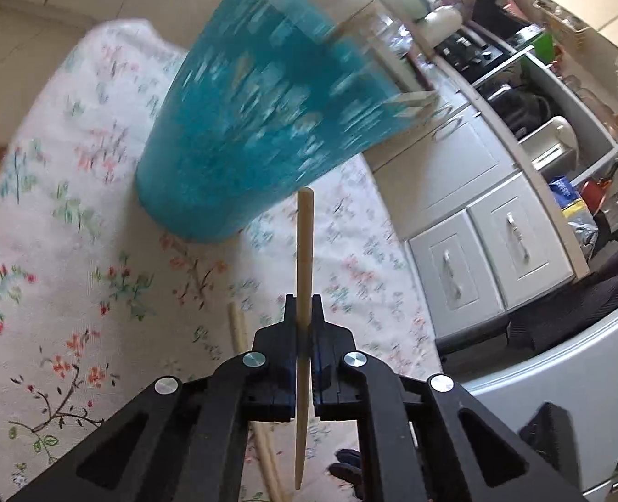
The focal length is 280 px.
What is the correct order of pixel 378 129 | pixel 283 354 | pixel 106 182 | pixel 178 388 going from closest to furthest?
1. pixel 178 388
2. pixel 283 354
3. pixel 378 129
4. pixel 106 182

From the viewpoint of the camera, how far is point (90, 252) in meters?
0.128

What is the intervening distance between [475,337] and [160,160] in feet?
2.939

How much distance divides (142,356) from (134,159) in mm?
139

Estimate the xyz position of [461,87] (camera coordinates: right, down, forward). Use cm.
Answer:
(57.6, -59.3, 80.9)

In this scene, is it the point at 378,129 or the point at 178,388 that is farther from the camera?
the point at 378,129

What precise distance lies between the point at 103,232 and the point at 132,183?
4.5 centimetres

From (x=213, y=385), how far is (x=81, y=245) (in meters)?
0.126

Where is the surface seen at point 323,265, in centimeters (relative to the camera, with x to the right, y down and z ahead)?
(1.4, 1.4, 28.8)

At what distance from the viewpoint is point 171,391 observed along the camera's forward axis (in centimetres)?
6.3

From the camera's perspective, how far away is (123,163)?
0.164m

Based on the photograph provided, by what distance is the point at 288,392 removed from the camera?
0.070 m

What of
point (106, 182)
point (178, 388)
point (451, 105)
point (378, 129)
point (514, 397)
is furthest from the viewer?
point (451, 105)

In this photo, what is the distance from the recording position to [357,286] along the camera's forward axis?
31.5cm

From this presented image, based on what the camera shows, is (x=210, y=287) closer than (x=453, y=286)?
Yes

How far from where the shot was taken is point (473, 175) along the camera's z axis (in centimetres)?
74.8

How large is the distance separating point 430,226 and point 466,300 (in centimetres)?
26.5

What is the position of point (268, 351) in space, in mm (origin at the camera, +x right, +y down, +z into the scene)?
(-13, 32, 86)

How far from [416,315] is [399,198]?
645 millimetres

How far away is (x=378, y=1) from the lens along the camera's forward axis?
700mm

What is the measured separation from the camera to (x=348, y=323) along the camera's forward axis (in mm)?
275

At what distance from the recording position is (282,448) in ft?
0.522
